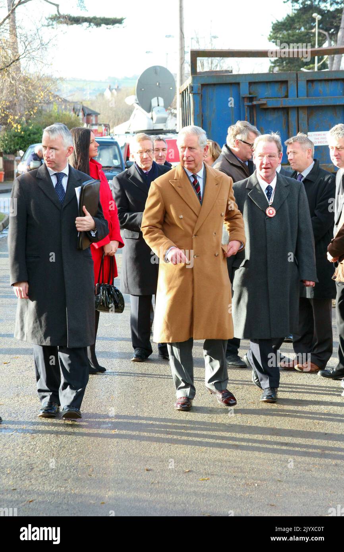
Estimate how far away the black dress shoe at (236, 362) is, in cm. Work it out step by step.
Edge pixels: (226, 363), (245, 363)
Real span across the view ~ 18.7 cm
Span in pixels = 245 - 226 = 19 px
Focal length ~ 720 px
Distance = focal length * real span / span in pixels = 720 * 18.7 / 19 = 708.6 cm
